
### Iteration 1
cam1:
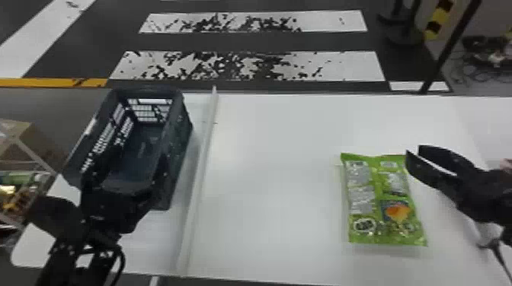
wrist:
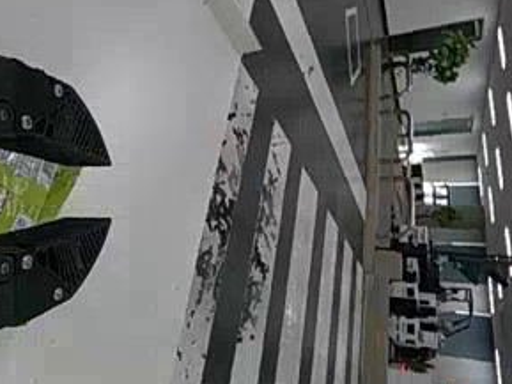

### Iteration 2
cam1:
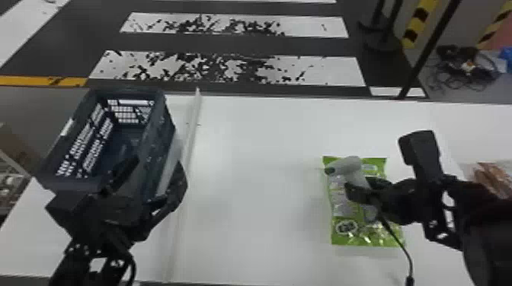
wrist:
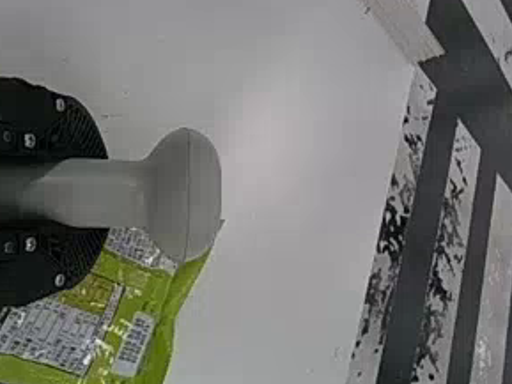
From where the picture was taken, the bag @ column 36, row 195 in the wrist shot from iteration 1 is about 0.3 m away.
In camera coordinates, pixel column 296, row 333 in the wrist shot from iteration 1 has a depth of 3.2 m.
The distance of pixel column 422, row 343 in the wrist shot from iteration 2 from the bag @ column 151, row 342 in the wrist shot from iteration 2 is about 2.2 m.
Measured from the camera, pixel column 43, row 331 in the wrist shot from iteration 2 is 0.2 m away.
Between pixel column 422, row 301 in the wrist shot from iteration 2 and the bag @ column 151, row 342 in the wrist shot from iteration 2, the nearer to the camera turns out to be the bag @ column 151, row 342 in the wrist shot from iteration 2.
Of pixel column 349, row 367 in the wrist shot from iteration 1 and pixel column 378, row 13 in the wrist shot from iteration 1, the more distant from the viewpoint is pixel column 378, row 13 in the wrist shot from iteration 1.
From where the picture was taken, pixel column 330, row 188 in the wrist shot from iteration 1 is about 4.5 m away.
